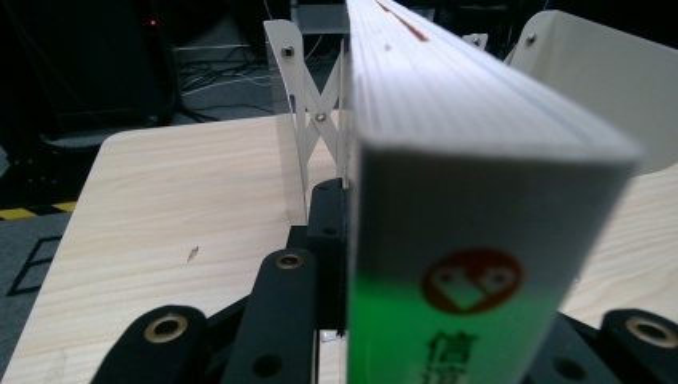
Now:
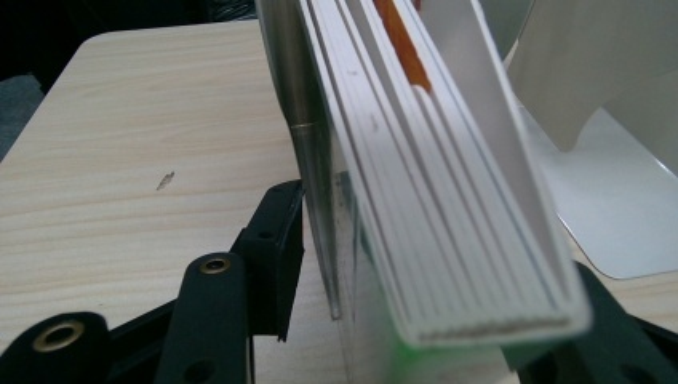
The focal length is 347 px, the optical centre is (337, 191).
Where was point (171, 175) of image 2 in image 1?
[197, 249]
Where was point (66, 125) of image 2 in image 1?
[105, 213]
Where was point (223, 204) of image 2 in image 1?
[238, 269]
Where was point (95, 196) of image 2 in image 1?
[140, 268]
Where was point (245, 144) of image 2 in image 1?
[249, 223]
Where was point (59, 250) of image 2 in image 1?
[122, 310]
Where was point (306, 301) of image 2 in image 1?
hidden
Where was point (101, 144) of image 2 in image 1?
[137, 227]
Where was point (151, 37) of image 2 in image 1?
[161, 135]
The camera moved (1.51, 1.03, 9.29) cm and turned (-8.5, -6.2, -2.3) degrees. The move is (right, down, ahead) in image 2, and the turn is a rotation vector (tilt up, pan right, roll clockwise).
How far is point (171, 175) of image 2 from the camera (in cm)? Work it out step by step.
In image 1: (197, 249)
Lens distortion: small
With the camera's turn undone = (197, 249) rotated by (8.5, 6.2, 2.3) degrees = (239, 191)
Shift in x = 239 - 171 = 68 px
Pixels from centre = 239 - 337 = -98 px
Depth = (focal length × move right - pixels from centre × move ahead) / shift = (347 × 1.51 - (-98) × 9.29) / 68 = (523.97 - (-910.42)) / 68 = 1434.39 / 68 = 21.1 cm
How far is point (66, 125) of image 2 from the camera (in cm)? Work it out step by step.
In image 1: (105, 213)
Lens distortion: small
With the camera's turn undone = (105, 213) rotated by (8.5, 6.2, 2.3) degrees = (156, 154)
Shift in x = 156 - 66 = 90 px
Pixels from centre = 156 - 337 = -181 px
Depth = (focal length × move right - pixels from centre × move ahead) / shift = (347 × 1.51 - (-181) × 9.29) / 90 = (523.97 - (-1681.49)) / 90 = 2205.46 / 90 = 24.5 cm
